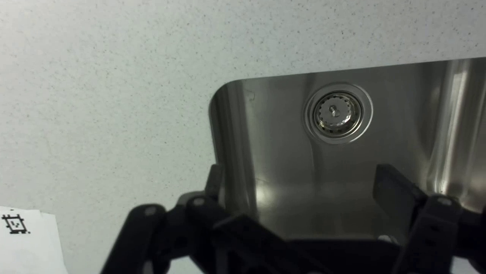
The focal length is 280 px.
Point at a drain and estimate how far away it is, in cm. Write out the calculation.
Position in the image: (338, 107)
Edge pixels: (305, 116), (372, 110)
Apparent size = √((372 − 305)² + (116 − 110)²) = 67 px
Actual size ≈ 11.7 cm
Depth = focal length × actual size ÷ apparent size = 280 × 11.7 ÷ 67 = 48.9 cm
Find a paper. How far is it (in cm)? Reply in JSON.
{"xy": [31, 251], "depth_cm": 48.9}
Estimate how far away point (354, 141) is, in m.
0.519
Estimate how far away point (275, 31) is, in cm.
31.0
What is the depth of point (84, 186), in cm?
42.3
